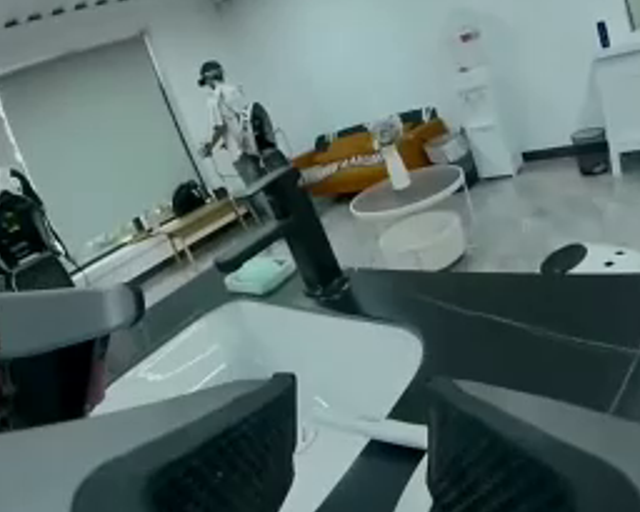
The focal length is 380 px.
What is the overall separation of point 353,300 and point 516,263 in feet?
4.977

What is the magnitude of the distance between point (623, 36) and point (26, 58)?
16.567 ft

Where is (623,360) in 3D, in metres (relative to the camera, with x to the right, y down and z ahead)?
(0.225, 0.089, 0.233)

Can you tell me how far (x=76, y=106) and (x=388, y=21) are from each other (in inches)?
128.31

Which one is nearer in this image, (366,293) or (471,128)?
(366,293)

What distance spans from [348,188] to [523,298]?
3104mm

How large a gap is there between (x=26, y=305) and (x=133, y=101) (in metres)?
4.427

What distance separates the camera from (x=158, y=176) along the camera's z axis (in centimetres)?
411.8

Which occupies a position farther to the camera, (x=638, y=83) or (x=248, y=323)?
(x=638, y=83)

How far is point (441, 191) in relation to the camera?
1762mm

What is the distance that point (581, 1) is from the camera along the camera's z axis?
70.38 inches

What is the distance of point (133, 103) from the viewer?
378.2 cm

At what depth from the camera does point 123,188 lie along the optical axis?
388.8cm

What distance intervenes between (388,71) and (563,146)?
1.664 meters

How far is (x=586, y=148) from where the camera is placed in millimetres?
2038

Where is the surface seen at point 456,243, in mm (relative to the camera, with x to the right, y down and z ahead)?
(693, -53, 1845)

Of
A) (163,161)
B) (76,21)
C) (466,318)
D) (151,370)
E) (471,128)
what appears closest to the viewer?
(466,318)

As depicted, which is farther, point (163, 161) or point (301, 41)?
point (163, 161)

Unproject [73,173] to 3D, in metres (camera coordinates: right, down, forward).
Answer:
(-2.558, -0.769, 3.521)

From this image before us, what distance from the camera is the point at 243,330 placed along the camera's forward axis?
2.141ft

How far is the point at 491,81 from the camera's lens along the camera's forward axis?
229.3 centimetres

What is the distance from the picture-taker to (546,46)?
2.119 meters

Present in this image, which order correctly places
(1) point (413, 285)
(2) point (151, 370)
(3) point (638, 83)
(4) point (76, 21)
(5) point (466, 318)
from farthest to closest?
(4) point (76, 21), (3) point (638, 83), (2) point (151, 370), (1) point (413, 285), (5) point (466, 318)
